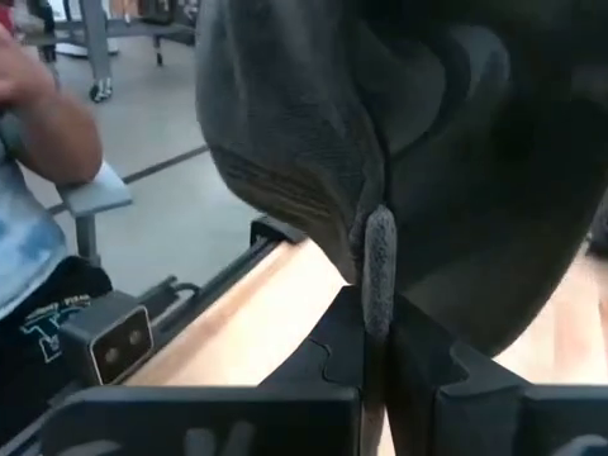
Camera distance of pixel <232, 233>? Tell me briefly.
From where the picture was taken, pixel <232, 233> is about 185.3 centimetres away.
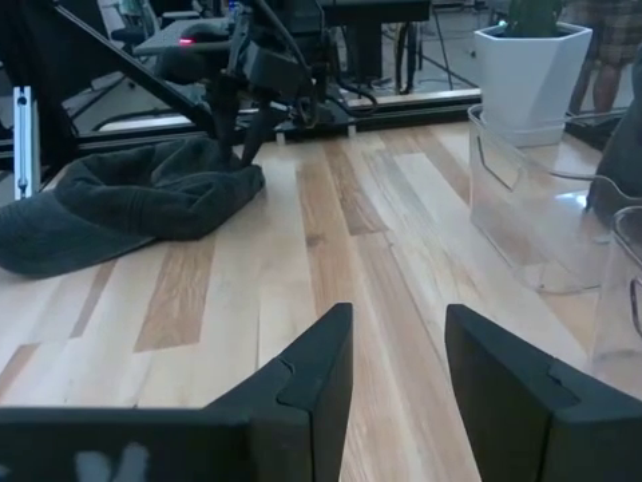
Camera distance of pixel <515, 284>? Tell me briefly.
From where the picture was taken, pixel <515, 284> is about 34.2 centimetres away.
